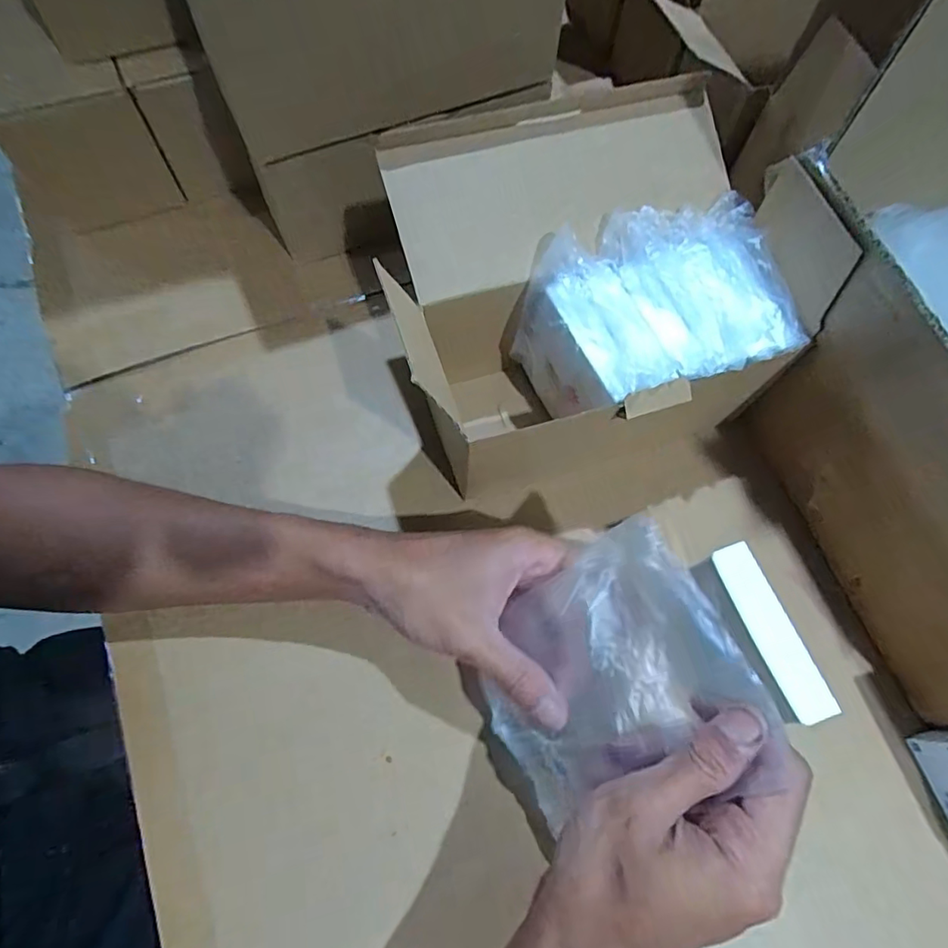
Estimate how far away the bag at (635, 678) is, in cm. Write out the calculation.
Edges: (598, 533), (748, 798)
Actual size ~ 14.7 cm
Apparent size = sqrt((748 - 598)**2 + (798 - 533)**2) = 305 px
Focal length ~ 550 px
Depth = focal length * actual size / apparent size = 550 * 14.7 / 305 = 26.5 cm
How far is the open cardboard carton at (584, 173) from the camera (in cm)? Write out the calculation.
Edges: (408, 369), (857, 243)
Actual size ~ 29.9 cm
Apparent size = sqrt((857 - 408)**2 + (369 - 243)**2) = 466 px
Depth = focal length * actual size / apparent size = 550 * 29.9 / 466 = 35.3 cm
